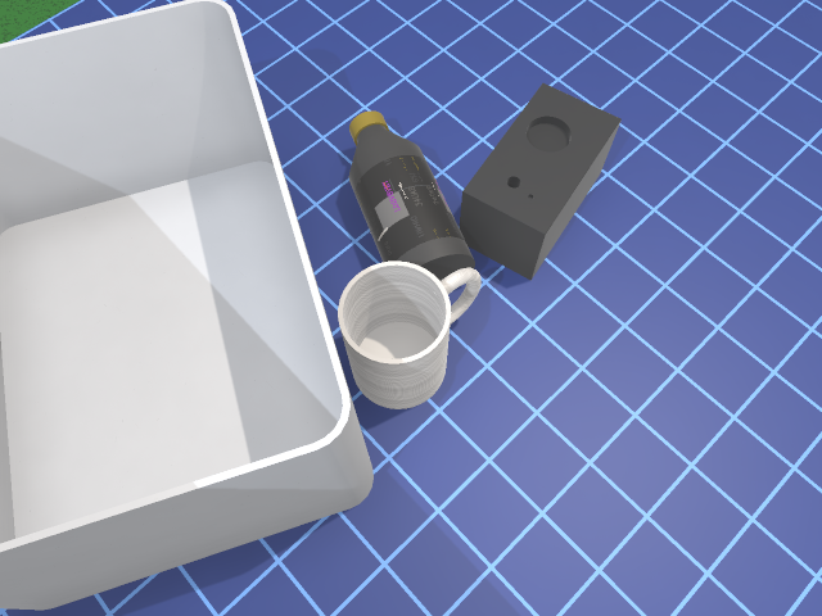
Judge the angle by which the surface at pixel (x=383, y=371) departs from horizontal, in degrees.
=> 90°
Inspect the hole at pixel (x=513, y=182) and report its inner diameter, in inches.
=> 0.4 inches
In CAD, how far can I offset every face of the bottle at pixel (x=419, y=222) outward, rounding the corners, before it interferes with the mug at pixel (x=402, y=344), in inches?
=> 0.3 inches
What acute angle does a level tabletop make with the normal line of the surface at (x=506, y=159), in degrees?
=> 90°
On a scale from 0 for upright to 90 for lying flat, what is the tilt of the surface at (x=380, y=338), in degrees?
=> 90°
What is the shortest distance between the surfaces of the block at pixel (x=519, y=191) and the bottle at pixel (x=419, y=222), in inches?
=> 0.2 inches
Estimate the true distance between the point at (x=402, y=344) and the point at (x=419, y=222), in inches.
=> 3.6 inches
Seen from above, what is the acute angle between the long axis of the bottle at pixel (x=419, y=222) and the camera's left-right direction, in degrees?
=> 69°
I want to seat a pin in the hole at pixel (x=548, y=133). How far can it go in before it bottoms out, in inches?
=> 0.3 inches
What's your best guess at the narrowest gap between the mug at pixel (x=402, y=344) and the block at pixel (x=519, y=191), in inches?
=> 1.8 inches
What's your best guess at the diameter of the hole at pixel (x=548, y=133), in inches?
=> 1.3 inches
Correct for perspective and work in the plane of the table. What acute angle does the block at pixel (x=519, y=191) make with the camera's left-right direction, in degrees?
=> 57°
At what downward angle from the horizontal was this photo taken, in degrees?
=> 65°
